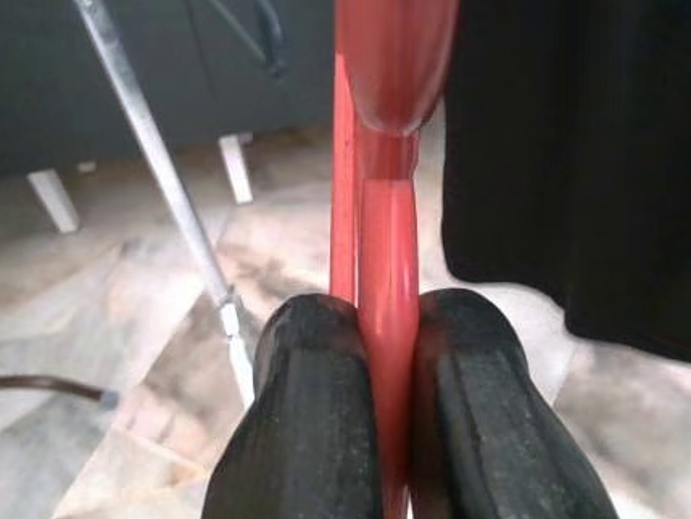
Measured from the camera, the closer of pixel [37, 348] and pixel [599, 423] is pixel [599, 423].
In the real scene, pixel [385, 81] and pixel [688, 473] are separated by 92.7 centimeters, point to point.
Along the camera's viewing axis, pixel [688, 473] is 83.2 centimeters out.
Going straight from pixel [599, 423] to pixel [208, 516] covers 92.8 centimeters.
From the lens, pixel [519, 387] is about 6.8 centimeters away.
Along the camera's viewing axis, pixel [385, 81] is 6.8 centimeters out.
